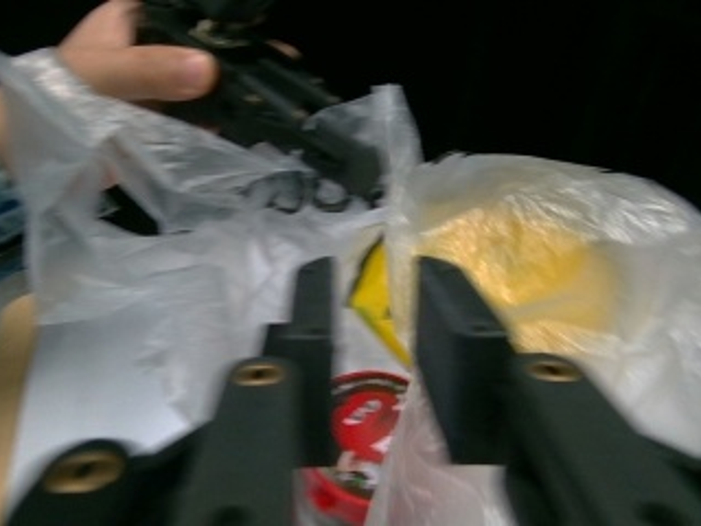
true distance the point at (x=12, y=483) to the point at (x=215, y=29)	25.8cm
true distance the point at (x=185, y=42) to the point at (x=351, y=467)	20.3cm
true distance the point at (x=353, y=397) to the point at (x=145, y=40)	19.6cm
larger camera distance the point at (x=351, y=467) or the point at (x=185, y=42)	the point at (x=185, y=42)
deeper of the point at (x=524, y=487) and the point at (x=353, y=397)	the point at (x=353, y=397)
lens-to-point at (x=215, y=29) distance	23.6cm
